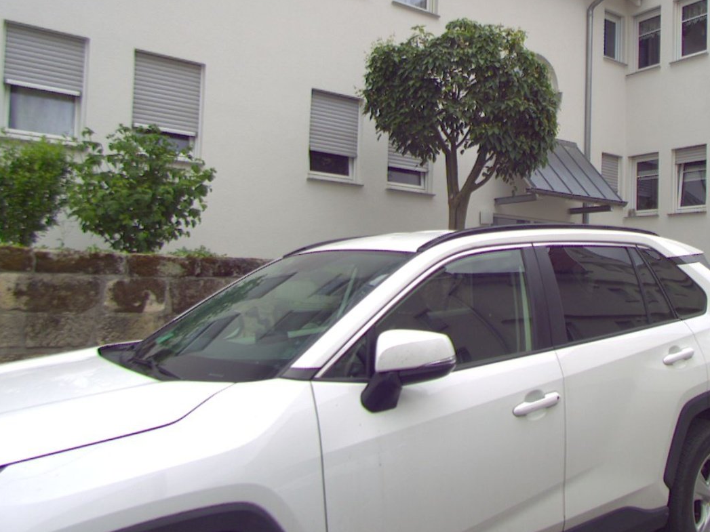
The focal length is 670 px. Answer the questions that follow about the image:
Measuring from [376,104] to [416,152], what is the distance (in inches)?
31.9

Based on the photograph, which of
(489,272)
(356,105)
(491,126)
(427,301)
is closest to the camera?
(489,272)

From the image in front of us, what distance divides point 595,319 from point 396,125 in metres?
5.38

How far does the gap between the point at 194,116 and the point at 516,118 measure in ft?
13.2

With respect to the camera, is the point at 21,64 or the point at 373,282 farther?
the point at 21,64

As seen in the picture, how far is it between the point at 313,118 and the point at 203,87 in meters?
1.55

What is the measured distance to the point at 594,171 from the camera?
11375 millimetres

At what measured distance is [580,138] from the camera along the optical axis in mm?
12096

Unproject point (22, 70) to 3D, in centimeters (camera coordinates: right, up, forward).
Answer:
(-358, 206, 777)

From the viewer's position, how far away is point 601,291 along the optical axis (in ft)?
11.8

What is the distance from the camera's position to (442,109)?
7.77 metres

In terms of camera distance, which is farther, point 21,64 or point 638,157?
point 638,157

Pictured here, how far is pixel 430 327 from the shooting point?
159 inches

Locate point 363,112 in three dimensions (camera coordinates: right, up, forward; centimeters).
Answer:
(15, 216, 982)

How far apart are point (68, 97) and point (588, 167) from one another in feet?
26.8

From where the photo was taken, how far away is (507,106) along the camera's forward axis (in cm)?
770

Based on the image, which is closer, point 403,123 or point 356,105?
point 403,123

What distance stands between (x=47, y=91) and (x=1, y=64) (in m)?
0.57

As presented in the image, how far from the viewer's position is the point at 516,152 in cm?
792

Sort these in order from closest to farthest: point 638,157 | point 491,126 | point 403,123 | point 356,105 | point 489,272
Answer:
point 489,272
point 491,126
point 403,123
point 356,105
point 638,157

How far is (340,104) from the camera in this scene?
9.73m

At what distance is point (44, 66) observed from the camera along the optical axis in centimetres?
789

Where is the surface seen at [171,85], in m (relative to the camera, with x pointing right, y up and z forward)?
(-2.23, 2.15, 8.59)
